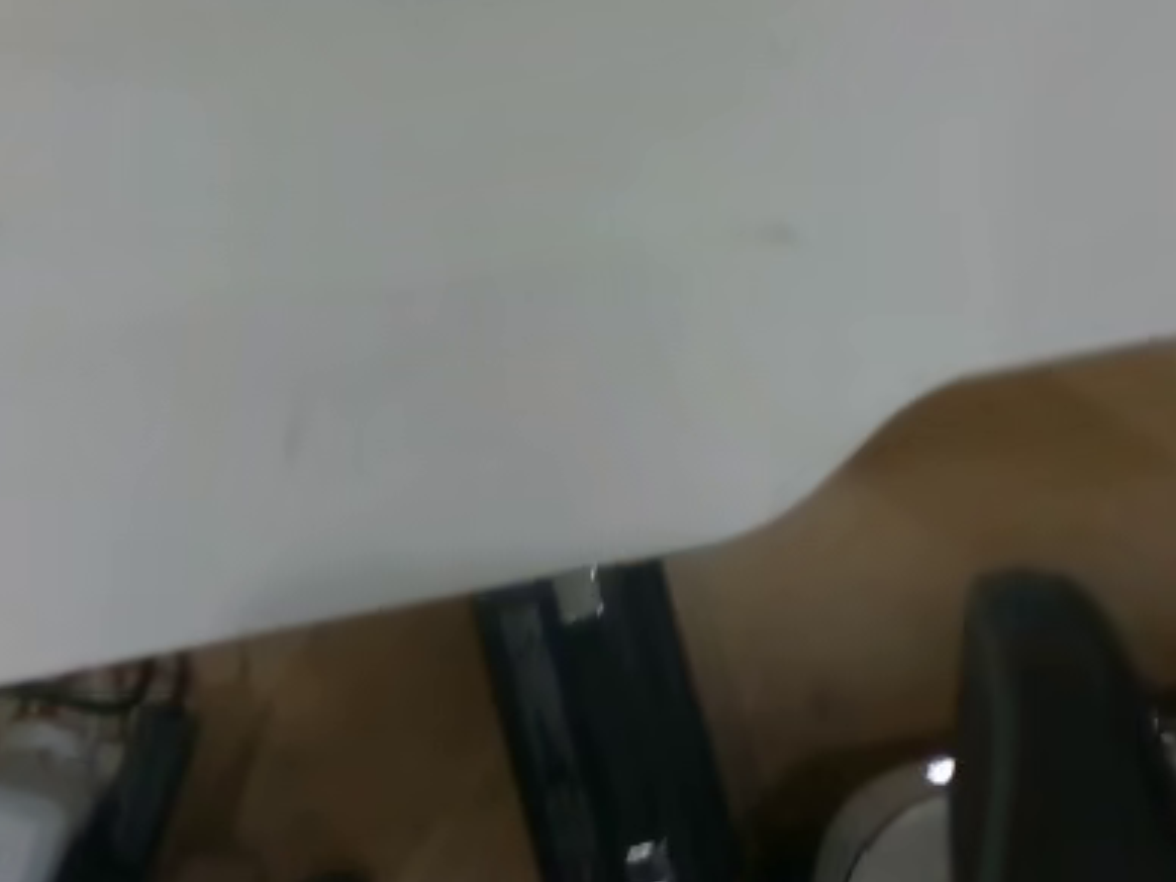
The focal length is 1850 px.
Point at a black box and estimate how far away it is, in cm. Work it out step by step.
Pixel: (589, 744)
Opposite edges: (518, 784), (709, 734)
Size in pixels = sqrt((709 - 518)^2 + (784 - 734)^2) = 197 px
Real size ≈ 13.7 cm
Depth = focal length * real size / size in pixels = 1850 * 13.7 / 197 = 128.7 cm
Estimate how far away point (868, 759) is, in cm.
131.2
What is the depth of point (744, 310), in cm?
39.2
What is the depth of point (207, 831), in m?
1.296
